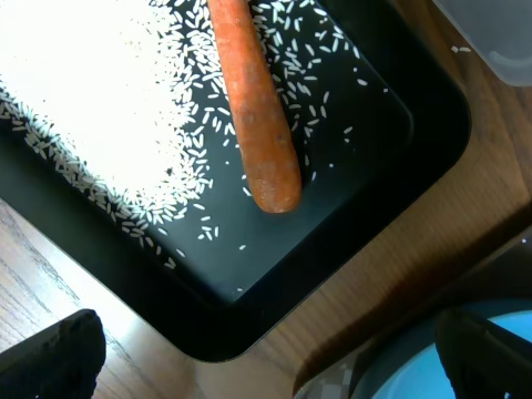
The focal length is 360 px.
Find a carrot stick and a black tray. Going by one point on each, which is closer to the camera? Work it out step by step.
Carrot stick: pixel (263, 134), depth ≈ 17.9 cm
Black tray: pixel (210, 316), depth ≈ 21.9 cm
Depths: 17.9 < 21.9
Closer: carrot stick
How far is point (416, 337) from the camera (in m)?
0.202
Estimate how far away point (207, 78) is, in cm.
19.4
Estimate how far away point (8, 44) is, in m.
0.185
